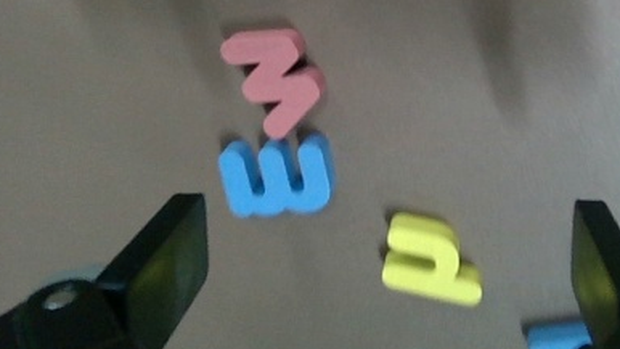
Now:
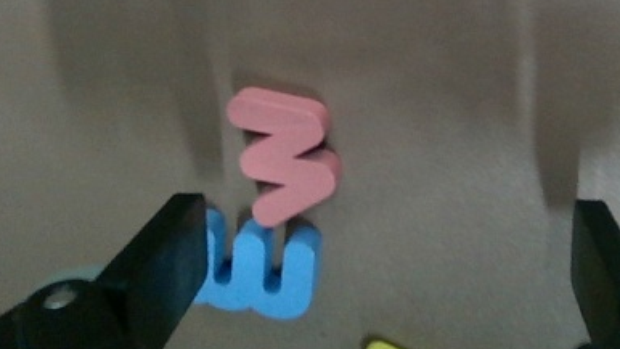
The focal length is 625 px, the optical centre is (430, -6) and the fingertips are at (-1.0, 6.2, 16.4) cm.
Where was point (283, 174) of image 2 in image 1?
[278, 92]
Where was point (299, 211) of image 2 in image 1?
[300, 118]
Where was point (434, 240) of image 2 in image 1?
[418, 126]
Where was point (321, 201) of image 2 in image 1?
[314, 106]
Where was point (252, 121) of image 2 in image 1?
[243, 56]
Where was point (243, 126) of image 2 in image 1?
[236, 62]
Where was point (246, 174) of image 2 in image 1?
[250, 100]
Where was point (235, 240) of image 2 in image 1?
[259, 156]
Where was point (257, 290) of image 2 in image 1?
[287, 192]
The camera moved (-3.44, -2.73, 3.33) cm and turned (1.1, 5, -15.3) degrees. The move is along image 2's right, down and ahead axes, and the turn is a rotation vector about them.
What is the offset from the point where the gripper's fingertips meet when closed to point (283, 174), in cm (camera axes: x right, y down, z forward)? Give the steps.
Match in image 1: (278, 92)
Lens distortion: small
With the camera's turn undone = (278, 92) rotated by (-1.1, -5, 15.3) degrees = (196, 55)
Disparity in y = 55 − 174 = -119 px
Pixels from centre = 55 − (-6) = 61 px
Depth = (focal length × move down − pixels from centre × move ahead) ÷ disparity = (625 × (-2.73) − 61 × 3.33) ÷ (-119) = (-1706.25 − 203.13) ÷ (-119) = -1909.38 ÷ (-119) = 16.0 cm
Right of the camera = (x − centre x) × depth ÷ focal length = (283 − 430) × 16.0 ÷ 625 = -3.8 cm
Down from the camera = (y − centre y) × depth ÷ focal length = (174 − (-6)) × 16.0 ÷ 625 = 4.6 cm
From the fingertips = (right, down, depth) − fingertips = (-3.8, 4.6, 16.0) − (-1.0, 6.2, 16.4) = (-2.8, -1.6, -0.4) cm
Between the fingers? maybe
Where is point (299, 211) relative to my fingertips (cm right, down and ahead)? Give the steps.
Match in image 1: (300, 118)
Lens distortion: small
With the camera's turn undone = (300, 118) rotated by (-1.1, -5, 15.3) degrees = (211, 86)
Disparity in y = 86 − 211 = -125 px
Pixels from centre = 86 − (-6) = 92 px
Depth = (focal length × move down − pixels from centre × move ahead) ÷ disparity = (625 × (-2.73) − 92 × 3.33) ÷ (-125) = (-1706.25 − 306.36) ÷ (-125) = -2012.61 ÷ (-125) = 16.1 cm
Right of the camera = (x − centre x) × depth ÷ focal length = (299 − 430) × 16.1 ÷ 625 = -3.4 cm
Down from the camera = (y − centre y) × depth ÷ focal length = (211 − (-6)) × 16.1 ÷ 625 = 5.6 cm
From the fingertips = (right, down, depth) − fingertips = (-3.4, 5.6, 16.1) − (-1.0, 6.2, 16.4) = (-2.4, -0.6, -0.3) cm
Between the fingers? maybe
